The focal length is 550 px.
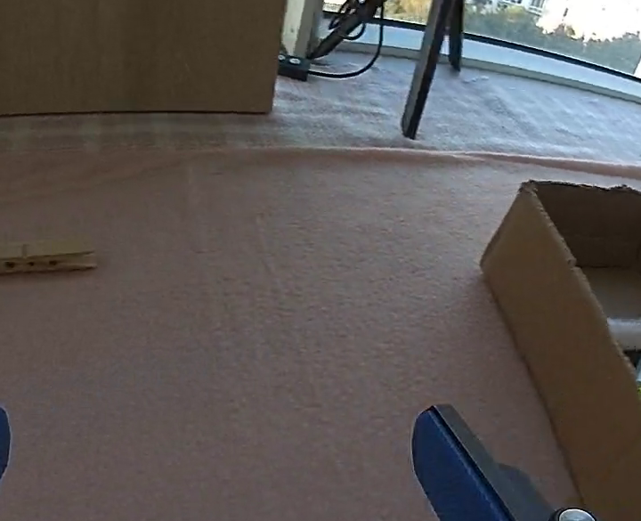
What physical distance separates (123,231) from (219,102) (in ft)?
0.481

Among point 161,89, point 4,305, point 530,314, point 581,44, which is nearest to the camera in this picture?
point 4,305

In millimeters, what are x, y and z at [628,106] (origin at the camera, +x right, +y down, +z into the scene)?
(471, -220, 706)

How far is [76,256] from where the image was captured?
0.246 metres

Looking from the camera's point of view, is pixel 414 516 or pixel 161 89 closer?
pixel 414 516

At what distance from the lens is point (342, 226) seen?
0.325 metres

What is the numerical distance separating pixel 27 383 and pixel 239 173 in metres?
0.187

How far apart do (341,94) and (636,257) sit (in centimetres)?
27.8

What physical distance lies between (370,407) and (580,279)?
116mm

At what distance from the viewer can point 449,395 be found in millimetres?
257

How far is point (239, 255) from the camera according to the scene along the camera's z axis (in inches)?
11.31

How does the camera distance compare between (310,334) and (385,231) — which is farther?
(385,231)

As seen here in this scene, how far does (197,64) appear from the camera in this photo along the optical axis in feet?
1.174

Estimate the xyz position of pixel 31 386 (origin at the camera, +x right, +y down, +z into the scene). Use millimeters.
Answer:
(-118, 54, 201)

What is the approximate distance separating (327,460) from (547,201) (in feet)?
0.642

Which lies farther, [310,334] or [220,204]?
[220,204]

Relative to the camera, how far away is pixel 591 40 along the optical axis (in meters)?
0.682

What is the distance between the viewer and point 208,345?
0.795 feet

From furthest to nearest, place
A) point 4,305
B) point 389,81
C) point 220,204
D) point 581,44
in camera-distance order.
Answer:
point 581,44
point 389,81
point 220,204
point 4,305

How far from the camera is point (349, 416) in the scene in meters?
0.236

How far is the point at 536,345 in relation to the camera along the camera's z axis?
0.901 ft

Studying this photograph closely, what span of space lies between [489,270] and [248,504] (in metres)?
0.196

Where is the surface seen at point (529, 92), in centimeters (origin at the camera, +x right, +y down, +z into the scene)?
(25.4, -19.3, 59.8)
